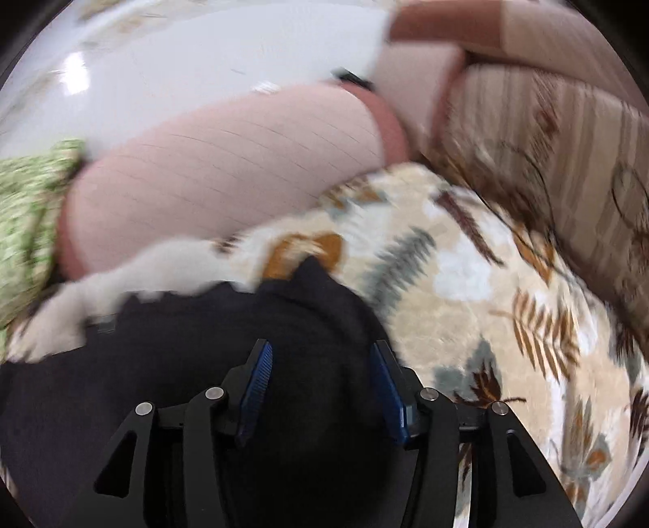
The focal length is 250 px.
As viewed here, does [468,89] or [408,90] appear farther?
[408,90]

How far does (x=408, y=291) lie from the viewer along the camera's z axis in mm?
274

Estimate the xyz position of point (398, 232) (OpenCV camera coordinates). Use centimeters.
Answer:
(11.5, -7.0, 35.3)

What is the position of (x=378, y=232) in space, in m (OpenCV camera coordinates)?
(0.086, -0.070, 0.358)

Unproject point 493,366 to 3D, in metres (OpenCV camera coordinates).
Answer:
(0.173, 0.086, 0.194)

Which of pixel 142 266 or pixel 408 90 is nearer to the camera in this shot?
pixel 142 266

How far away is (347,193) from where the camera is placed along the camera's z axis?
17.29 inches

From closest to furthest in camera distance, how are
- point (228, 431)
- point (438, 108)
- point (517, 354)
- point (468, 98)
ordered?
point (228, 431)
point (517, 354)
point (468, 98)
point (438, 108)

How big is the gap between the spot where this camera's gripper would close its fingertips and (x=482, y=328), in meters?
0.199

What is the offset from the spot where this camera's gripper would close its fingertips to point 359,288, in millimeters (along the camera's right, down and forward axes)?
(44, -26, 158)

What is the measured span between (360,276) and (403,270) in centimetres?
5.6

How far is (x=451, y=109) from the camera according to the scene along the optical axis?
40.9 cm

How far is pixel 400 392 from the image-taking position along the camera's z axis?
7.8cm

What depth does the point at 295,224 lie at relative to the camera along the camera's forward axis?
39.9 centimetres

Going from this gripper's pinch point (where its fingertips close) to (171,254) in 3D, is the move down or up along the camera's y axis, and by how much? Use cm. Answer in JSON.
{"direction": "up", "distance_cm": 6.2}

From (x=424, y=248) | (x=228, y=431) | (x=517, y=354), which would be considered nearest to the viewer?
(x=228, y=431)

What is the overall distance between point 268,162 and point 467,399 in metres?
0.425

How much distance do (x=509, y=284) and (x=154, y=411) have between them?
0.375m

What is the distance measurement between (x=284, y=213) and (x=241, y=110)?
0.220 m

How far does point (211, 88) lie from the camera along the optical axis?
1.467 ft

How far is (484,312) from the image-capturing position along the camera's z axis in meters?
0.239

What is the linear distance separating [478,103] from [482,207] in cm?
24.1

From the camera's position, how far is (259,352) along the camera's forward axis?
0.105 metres

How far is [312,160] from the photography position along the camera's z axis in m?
0.404

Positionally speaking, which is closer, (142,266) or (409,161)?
(142,266)

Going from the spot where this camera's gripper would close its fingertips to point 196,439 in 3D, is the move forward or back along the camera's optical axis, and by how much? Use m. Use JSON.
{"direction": "back", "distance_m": 0.076}

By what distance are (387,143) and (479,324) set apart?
0.400 metres
